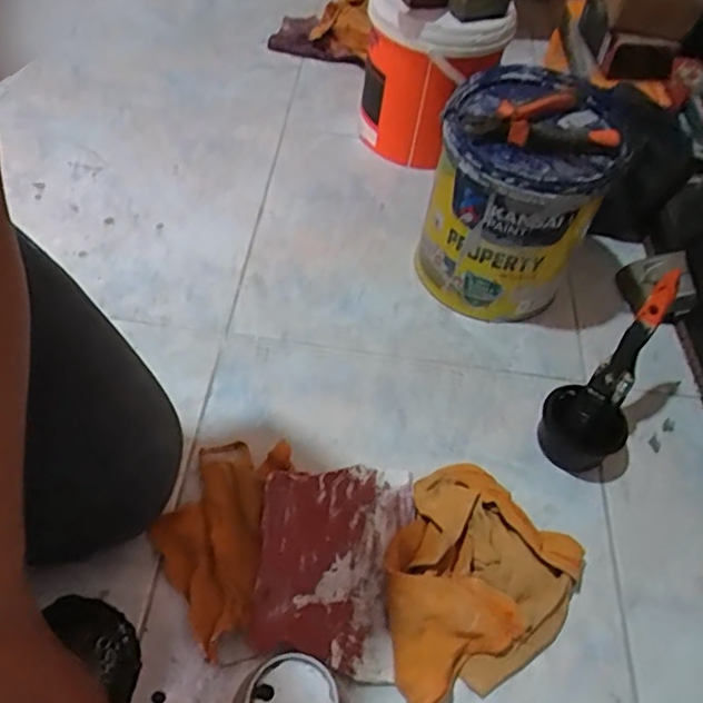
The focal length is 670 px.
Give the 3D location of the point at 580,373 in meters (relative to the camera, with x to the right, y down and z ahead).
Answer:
(0.251, 0.024, 0.730)

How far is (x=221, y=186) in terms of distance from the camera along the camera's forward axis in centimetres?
88.4

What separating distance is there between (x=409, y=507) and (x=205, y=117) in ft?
2.271

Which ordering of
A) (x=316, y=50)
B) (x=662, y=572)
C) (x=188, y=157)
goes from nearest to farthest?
(x=662, y=572) < (x=188, y=157) < (x=316, y=50)

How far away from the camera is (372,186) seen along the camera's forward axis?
88.6 cm

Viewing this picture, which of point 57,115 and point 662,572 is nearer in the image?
point 662,572

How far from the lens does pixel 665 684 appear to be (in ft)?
1.777

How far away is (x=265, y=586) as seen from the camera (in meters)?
0.523

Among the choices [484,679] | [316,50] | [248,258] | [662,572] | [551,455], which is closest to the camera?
[484,679]

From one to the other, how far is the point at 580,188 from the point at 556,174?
2.9 centimetres

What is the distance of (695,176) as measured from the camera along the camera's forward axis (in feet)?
2.730

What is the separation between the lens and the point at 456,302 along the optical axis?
76.9 centimetres

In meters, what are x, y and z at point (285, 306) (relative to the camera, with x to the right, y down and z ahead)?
(-0.077, -0.052, 0.775)

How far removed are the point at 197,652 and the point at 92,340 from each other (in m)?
0.256

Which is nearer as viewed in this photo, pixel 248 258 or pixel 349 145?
pixel 248 258

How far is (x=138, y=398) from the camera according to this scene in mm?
513

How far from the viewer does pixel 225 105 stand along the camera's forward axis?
101.8 centimetres

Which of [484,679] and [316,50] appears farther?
[316,50]

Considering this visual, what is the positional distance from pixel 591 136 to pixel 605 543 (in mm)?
385

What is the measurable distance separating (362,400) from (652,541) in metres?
0.303

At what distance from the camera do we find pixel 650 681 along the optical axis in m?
0.543

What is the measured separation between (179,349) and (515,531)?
0.382 metres

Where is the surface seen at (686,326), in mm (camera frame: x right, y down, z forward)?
(394, -29, 782)
